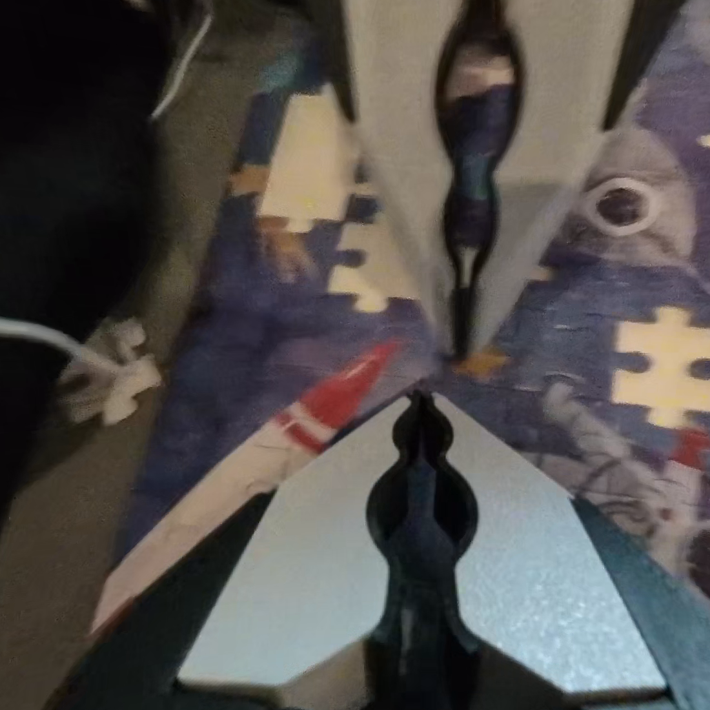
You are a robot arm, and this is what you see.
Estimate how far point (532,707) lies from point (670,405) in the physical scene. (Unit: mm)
113

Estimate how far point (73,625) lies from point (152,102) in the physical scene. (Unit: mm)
188

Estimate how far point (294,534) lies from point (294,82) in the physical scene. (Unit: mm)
190

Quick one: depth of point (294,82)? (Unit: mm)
223

